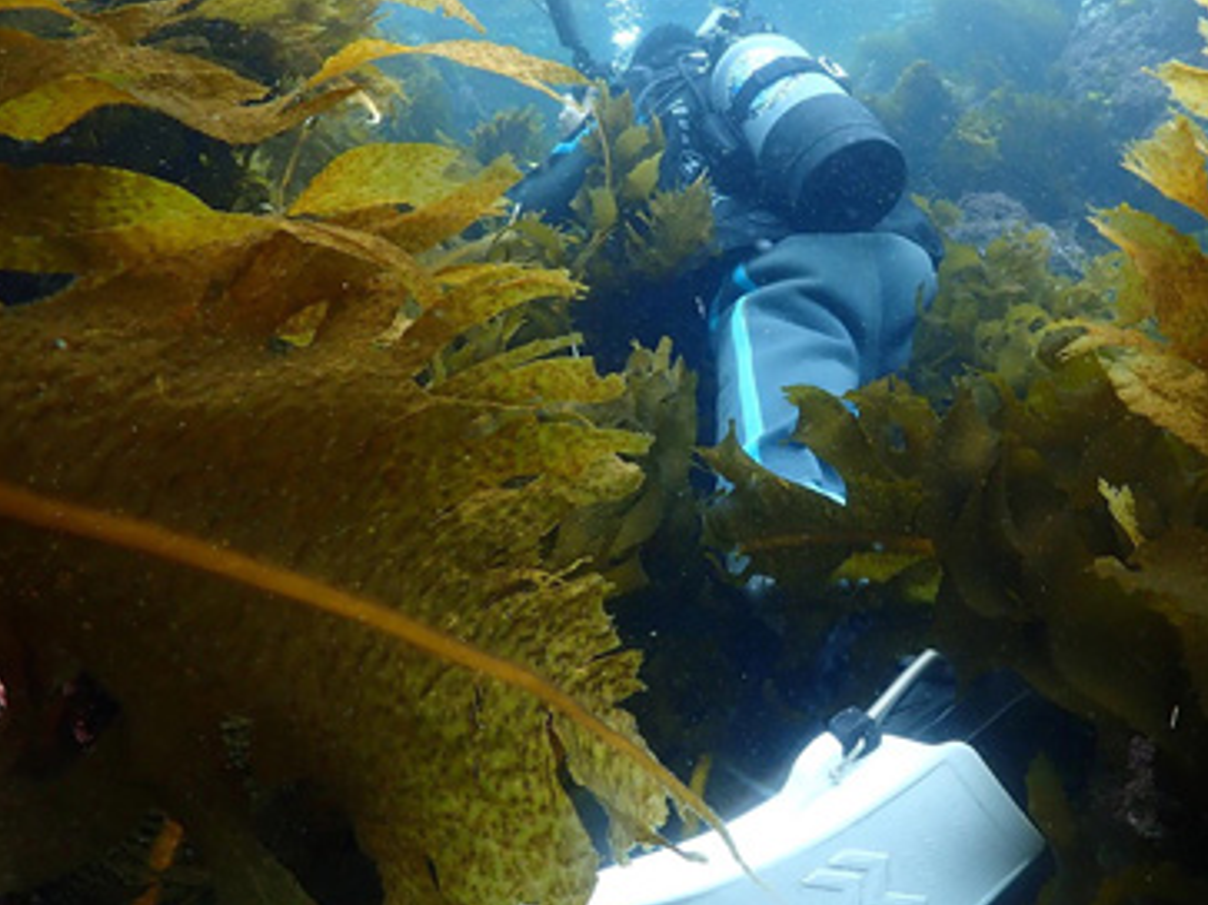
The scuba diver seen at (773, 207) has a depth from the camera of 2.13 meters.
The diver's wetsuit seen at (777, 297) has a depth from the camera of 1.89 meters.
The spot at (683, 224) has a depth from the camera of 1.93 meters.
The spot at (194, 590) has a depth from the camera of 0.60 meters.
